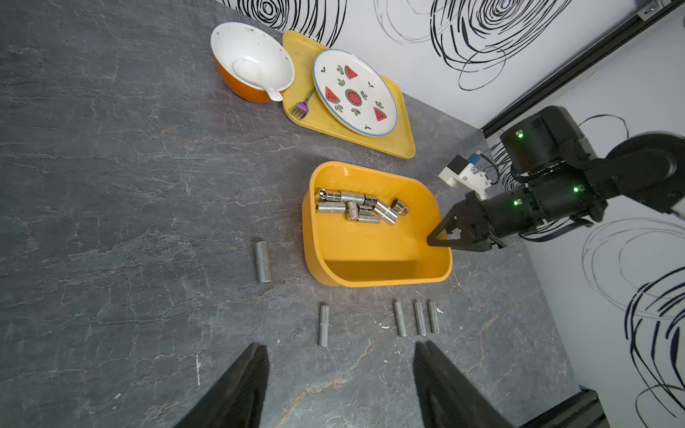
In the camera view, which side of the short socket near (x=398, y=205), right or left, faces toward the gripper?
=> Left.
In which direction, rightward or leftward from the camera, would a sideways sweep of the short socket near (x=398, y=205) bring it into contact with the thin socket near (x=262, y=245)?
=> Leftward.
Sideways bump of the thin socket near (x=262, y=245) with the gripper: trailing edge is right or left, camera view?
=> Right.
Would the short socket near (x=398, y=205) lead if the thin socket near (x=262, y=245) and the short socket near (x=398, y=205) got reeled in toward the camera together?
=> No.
